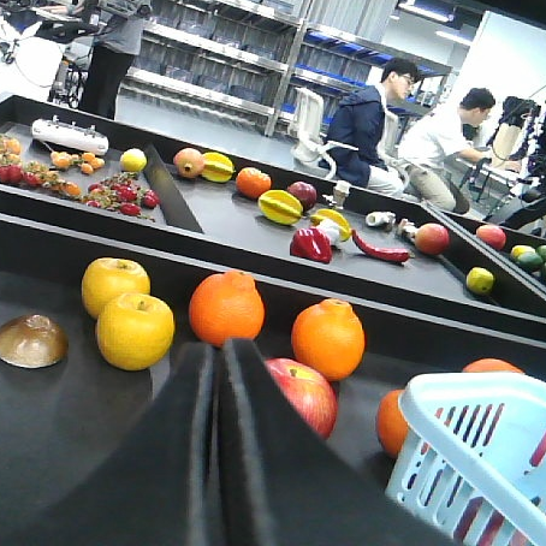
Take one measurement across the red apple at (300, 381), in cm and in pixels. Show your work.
Actual size ≈ 7.6 cm
Edge pixels: (282, 359), (333, 422)
Size in the image = √((333 − 282)² + (422 − 359)²) = 81 px
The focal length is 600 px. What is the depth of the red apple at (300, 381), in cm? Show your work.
Depth = focal length × actual size ÷ size in the image = 600 × 7.6 ÷ 81 = 56.3 cm
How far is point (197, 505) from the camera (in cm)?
6.6
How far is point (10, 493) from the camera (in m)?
0.435
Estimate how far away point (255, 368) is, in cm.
10.3
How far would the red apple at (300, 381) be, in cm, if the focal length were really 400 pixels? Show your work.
Depth = focal length × actual size ÷ size in the image = 400 × 7.6 ÷ 81 = 37.5 cm
